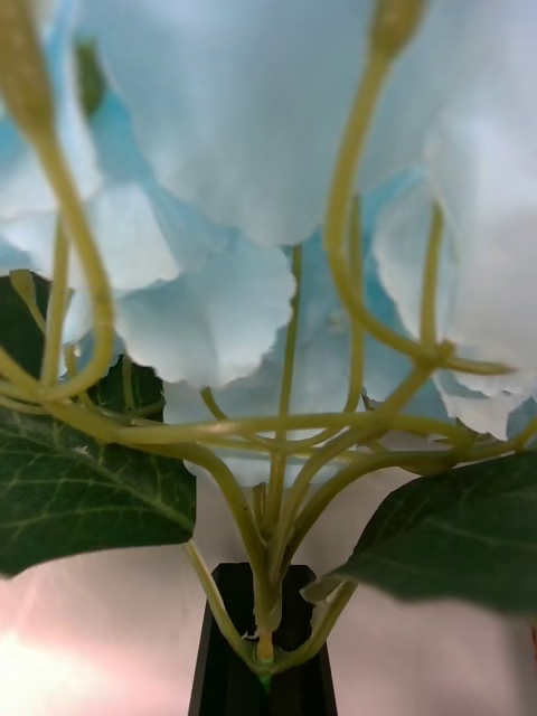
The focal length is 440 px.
Input: Give me the depth of point [471, 644].
Output: 4.2 in.
Input: the depth at point [398, 659]?
Output: 4.2 in.
Input: What's the z-distance of point [28, 590] from the camera?
Output: 4.0 in.
Input: depth of point [511, 651]
Output: 4.2 in.
Input: How far into the scene is point [376, 650], counting from the camera?
Output: 4.2 in.
Input: Tell me the distance from the viewpoint to point [401, 610].
Output: 4.2 in.
Input: Camera-to-point [430, 660] range?
Output: 4.2 in.
Input: Point [430, 660] and point [401, 610]: distance?
Output: 0.6 in.
